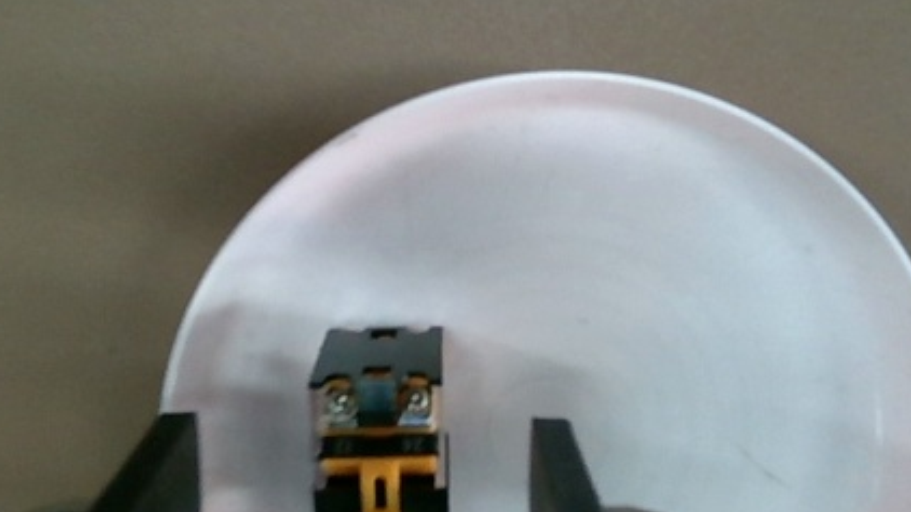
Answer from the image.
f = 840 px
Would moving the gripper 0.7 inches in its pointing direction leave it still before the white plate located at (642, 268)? yes
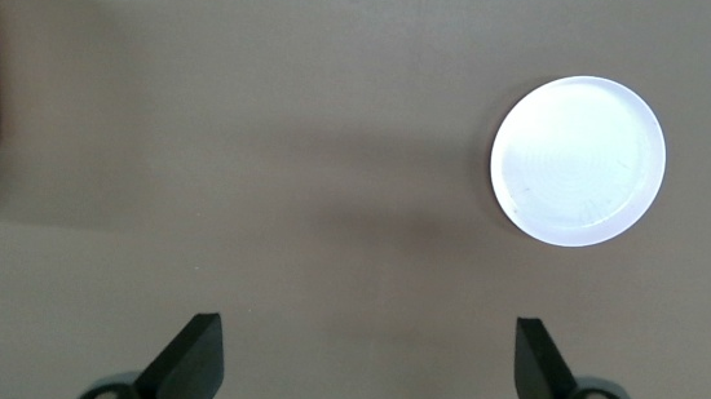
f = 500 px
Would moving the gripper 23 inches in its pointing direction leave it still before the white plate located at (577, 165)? no
